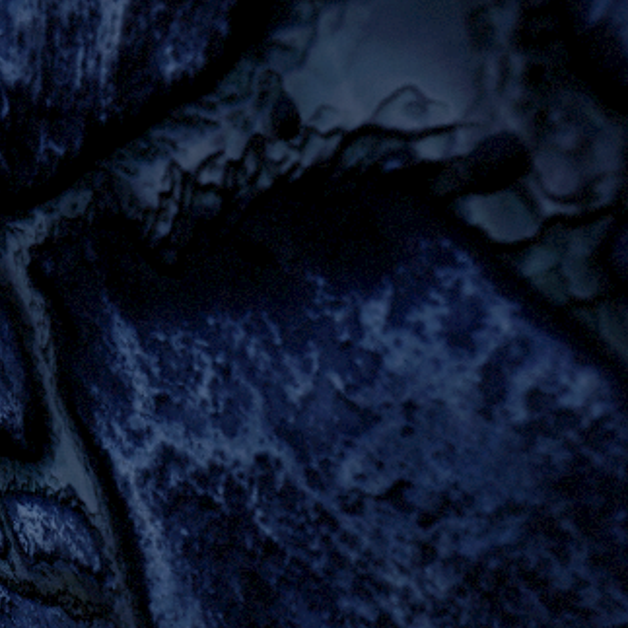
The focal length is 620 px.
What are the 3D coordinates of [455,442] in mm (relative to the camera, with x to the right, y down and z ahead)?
(80, 71, 370)

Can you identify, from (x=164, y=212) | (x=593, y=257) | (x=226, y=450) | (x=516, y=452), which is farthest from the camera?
(x=226, y=450)

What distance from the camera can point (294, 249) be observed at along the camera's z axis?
41 cm

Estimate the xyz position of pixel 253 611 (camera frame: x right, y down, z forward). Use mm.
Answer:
(-54, 257, 573)

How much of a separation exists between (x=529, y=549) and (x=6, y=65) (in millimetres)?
621

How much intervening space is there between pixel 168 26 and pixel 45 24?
0.59ft

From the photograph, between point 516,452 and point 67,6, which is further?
point 67,6

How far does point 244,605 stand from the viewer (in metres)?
0.58

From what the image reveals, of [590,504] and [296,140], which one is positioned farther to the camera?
[296,140]

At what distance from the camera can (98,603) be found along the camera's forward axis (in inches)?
32.5

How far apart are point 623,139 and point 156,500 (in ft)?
1.75

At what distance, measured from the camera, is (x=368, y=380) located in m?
0.40

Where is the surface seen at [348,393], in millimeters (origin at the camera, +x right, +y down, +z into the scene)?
(22, 50, 415)

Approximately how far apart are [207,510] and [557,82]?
46 cm

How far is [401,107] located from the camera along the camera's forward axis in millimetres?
331

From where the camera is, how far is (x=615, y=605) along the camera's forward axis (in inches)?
13.7

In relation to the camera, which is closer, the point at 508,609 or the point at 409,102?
the point at 409,102

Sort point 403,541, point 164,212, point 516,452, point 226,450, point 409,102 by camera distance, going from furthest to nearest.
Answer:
point 226,450
point 164,212
point 403,541
point 516,452
point 409,102

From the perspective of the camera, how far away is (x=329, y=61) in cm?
34

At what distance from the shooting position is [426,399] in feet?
1.23

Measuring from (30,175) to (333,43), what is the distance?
0.42 m

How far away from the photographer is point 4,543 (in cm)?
104

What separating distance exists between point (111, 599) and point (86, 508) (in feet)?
0.39
